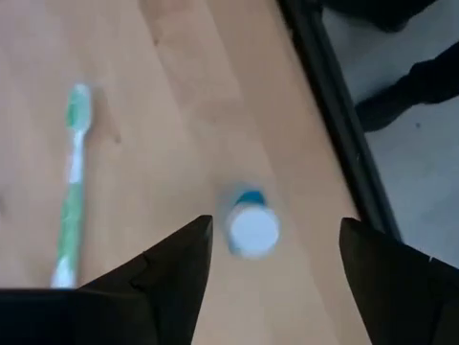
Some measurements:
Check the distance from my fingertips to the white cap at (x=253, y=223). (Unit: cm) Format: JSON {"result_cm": 3.1}
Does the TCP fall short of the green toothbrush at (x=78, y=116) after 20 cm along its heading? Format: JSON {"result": false}
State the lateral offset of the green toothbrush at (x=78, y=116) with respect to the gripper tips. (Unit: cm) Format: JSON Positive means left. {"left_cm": 12.2}
